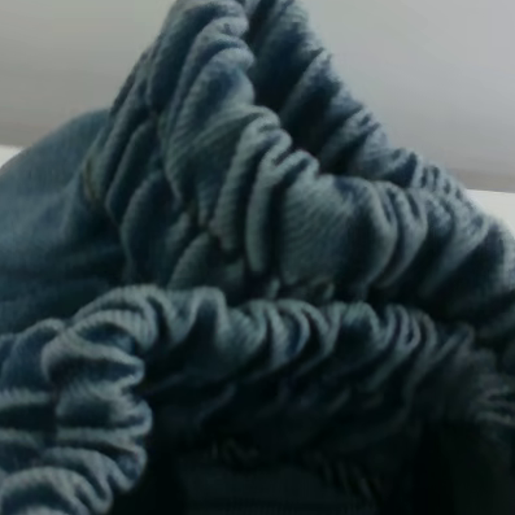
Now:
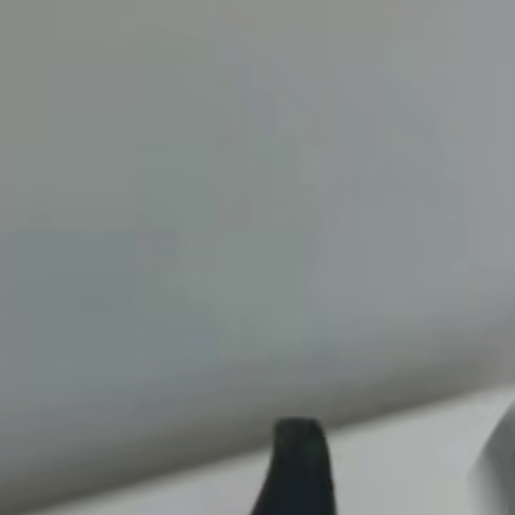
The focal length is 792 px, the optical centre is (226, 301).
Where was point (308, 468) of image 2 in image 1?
on the gripper
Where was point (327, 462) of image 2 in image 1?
on the gripper
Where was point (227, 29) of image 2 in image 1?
out of view
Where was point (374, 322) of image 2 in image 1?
[475, 86]
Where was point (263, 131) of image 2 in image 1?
out of view
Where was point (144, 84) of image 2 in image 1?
out of view
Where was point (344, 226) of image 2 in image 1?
out of view
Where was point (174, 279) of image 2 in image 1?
out of view
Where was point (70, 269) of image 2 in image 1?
out of view
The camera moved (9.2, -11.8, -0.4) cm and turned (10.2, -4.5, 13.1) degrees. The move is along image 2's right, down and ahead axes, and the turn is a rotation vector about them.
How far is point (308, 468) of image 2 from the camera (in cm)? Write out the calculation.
Same point in image 1: it moves with the camera, so can't triangulate
Depth ~ 10.7 cm
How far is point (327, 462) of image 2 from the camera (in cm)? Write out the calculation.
Same point in image 1: it moves with the camera, so can't triangulate
Depth ~ 10.8 cm
